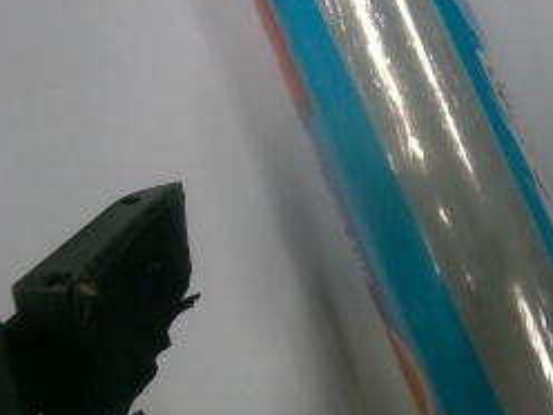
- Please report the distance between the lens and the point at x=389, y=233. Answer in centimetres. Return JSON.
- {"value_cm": 12.4}
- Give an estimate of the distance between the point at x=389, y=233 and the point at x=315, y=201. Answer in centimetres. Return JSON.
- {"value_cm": 5.3}
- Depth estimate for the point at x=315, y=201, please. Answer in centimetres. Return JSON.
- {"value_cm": 17.4}
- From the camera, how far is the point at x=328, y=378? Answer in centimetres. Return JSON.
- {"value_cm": 17.0}
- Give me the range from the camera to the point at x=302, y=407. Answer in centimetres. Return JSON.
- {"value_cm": 16.9}
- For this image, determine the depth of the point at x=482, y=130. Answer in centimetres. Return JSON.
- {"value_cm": 11.7}
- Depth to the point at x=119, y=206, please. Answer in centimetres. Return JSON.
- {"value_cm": 8.7}
